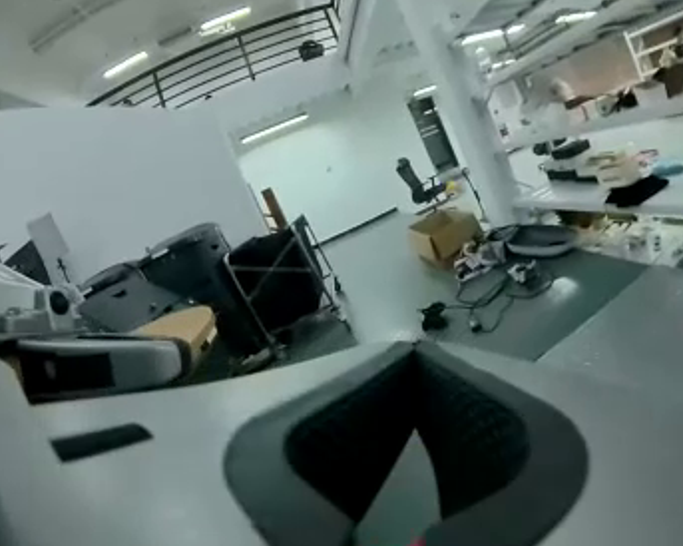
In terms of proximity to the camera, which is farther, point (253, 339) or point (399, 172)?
point (399, 172)

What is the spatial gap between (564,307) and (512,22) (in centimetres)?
199.9

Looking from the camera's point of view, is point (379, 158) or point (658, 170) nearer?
point (658, 170)

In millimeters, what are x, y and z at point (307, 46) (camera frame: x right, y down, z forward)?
(-814, -4017, 4568)

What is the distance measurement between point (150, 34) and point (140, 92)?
3.287 metres

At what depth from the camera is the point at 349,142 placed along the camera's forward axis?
17.658 feet

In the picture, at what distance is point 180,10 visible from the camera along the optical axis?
16.355 feet

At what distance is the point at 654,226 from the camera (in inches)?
45.77

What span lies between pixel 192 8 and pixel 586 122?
8.080 metres

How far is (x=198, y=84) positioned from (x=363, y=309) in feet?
14.320

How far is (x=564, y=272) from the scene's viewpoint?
1.326 meters

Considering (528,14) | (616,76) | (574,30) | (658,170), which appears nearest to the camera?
(574,30)

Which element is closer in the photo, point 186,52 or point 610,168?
point 610,168

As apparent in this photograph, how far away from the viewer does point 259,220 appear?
9.522 ft

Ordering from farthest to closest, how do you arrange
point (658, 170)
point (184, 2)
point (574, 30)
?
point (184, 2) > point (658, 170) > point (574, 30)

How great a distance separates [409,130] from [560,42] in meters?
4.972

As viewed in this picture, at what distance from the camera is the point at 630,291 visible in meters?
0.746

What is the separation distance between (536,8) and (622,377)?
7.199 ft

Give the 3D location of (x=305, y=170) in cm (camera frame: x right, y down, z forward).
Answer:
(-71.7, -187.4, 545.7)

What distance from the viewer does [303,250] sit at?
6.579 ft

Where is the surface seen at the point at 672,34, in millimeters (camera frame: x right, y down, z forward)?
(5502, -3778, 2044)

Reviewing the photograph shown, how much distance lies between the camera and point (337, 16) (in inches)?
146.41

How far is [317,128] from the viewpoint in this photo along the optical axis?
5.286 m
